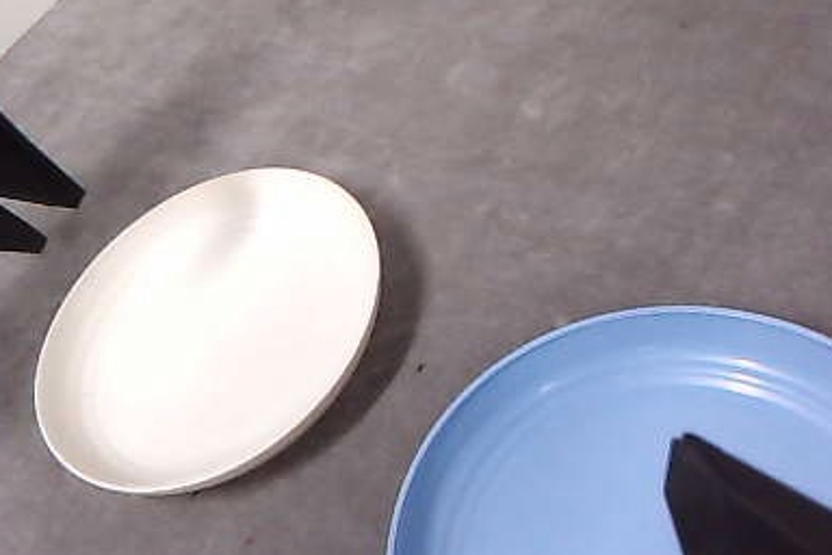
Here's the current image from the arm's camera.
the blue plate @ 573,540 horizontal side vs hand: Right.
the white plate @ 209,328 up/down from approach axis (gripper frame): 16.5 cm down.
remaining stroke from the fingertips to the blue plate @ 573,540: 19.5 cm.
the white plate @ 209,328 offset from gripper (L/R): 5.3 cm to the left.
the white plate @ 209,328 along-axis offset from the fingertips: 36.5 cm.
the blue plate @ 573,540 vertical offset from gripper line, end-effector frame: 16.8 cm down.
